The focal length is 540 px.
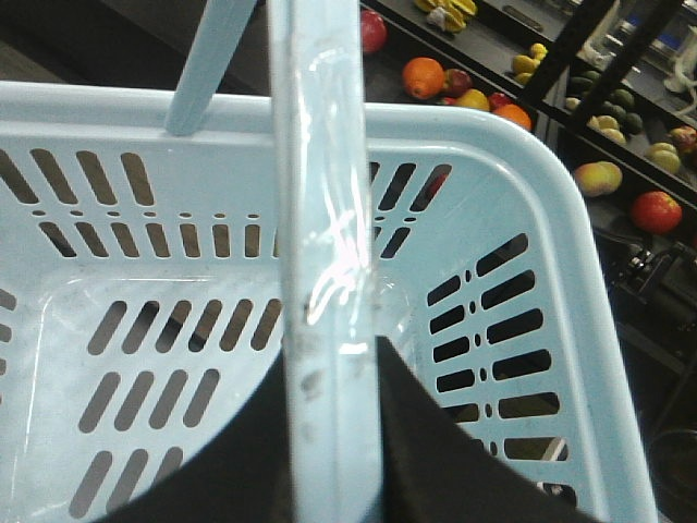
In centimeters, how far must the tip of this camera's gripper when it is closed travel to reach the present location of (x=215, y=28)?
10.3

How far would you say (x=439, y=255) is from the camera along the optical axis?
0.979ft

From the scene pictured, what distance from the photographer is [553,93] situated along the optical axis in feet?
4.941

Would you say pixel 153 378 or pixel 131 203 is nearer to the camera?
pixel 131 203

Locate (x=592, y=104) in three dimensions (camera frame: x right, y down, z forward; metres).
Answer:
(0.616, -0.324, 1.289)

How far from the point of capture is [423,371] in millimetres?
307

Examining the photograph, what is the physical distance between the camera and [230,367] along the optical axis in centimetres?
31.9

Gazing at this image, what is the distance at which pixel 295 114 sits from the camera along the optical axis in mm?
91

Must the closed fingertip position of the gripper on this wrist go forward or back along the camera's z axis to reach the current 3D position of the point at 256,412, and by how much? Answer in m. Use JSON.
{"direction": "back", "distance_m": 0.036}

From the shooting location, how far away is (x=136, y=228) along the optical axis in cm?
28.1

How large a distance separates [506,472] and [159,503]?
0.042m

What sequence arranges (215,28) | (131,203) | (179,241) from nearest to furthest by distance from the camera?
(215,28) → (131,203) → (179,241)

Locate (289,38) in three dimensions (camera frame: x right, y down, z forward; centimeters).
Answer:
(-0.8, -3.5, 9.3)

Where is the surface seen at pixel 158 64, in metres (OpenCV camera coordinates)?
(-0.269, -0.268, 0.829)

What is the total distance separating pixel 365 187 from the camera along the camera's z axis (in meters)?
0.088

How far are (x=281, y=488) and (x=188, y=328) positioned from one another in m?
0.273

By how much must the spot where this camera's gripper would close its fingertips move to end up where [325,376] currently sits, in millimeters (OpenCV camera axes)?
(-2, -10, -41)

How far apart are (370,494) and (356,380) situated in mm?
16

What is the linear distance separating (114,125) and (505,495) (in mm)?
192

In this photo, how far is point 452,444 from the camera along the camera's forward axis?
76 millimetres

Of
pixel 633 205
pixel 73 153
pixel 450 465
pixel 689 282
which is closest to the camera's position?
pixel 450 465

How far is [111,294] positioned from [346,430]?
0.896ft

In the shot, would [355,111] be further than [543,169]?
No

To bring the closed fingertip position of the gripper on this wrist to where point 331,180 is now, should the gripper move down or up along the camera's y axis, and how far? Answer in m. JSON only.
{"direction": "up", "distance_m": 0.040}

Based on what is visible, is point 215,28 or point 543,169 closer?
point 215,28

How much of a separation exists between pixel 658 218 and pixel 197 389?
1.195 m

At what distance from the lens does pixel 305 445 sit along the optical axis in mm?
78
